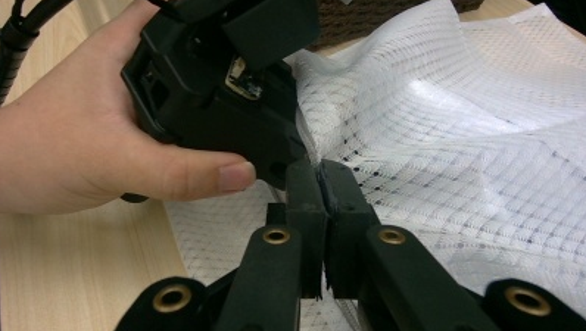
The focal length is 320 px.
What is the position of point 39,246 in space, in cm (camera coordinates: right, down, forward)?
(-15.9, 5.1, 19.6)

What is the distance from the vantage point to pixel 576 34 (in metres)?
0.37

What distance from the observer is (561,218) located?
0.704 ft

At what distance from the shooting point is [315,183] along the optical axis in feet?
0.30

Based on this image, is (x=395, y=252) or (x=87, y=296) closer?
(x=395, y=252)

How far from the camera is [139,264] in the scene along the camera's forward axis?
19.5cm

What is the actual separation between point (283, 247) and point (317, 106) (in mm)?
123

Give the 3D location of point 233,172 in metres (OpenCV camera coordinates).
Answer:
(-0.023, 0.003, 0.123)

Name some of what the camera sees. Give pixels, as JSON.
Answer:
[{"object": "mesh", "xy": [476, 137]}]

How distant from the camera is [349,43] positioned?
32.7 centimetres

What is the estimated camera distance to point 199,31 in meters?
0.12

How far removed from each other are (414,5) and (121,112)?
315mm

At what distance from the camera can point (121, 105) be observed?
126 mm

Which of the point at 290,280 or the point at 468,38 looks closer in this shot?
the point at 290,280

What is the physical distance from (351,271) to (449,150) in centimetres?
16.5

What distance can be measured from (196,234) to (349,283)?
0.496 ft

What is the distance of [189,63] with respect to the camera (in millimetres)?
110

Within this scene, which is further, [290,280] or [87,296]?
[87,296]
